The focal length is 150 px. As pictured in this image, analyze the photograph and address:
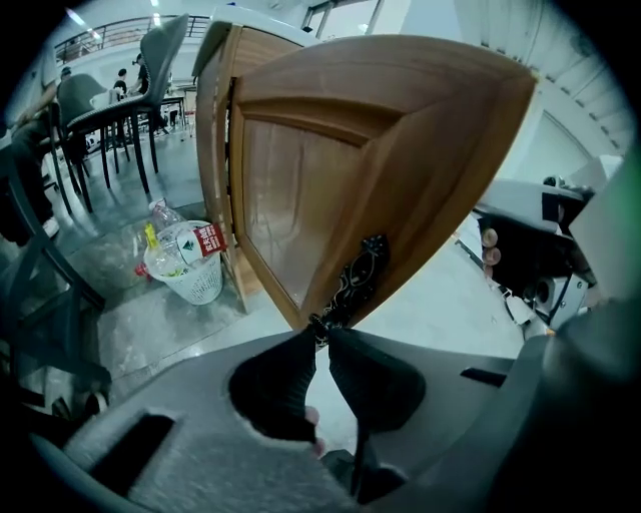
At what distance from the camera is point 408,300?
0.863 meters

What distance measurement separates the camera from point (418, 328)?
0.742 meters

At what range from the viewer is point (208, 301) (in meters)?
0.534

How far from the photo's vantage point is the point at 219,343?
46.1cm
